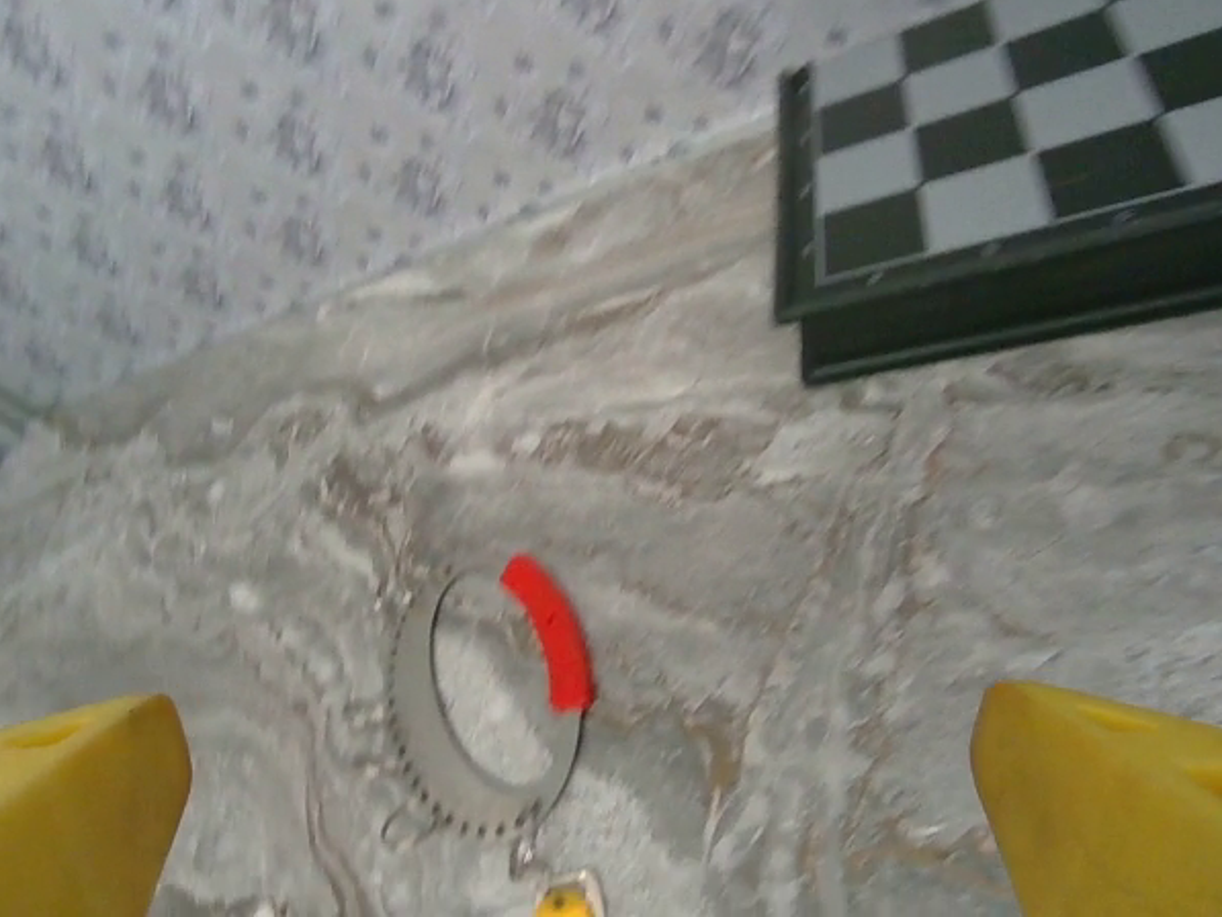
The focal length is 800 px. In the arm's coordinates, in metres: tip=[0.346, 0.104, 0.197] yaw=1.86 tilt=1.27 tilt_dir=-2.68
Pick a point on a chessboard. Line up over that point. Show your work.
Chessboard: at (1004, 168)
Spot straight below the gripper: below the picture
Offset right in the picture ≈ 0.116 m
Offset up in the picture ≈ 0.239 m
Picture right, in the arm's axes = (cos(yaw), sin(yaw)) = (cos(1.86), sin(1.86)) = (-0.285, 0.958)
Picture up, in the arm's axes = (-sin(yaw), cos(yaw)) = (-0.958, -0.285)
Move = offset right × picture right + offset up × picture up = 0.116 × (-0.285, 0.958) + 0.239 × (-0.958, -0.285) = (-0.262, 0.043) m
Target = tip + move = (0.346, 0.104) + (-0.262, 0.043) = (0.084, 0.147) m
Length of the move = √((-0.262)² + 0.043²) = 0.266 m
Lined up before moving (within 0.02 m)? 0.266 ≥ 0.02, so no
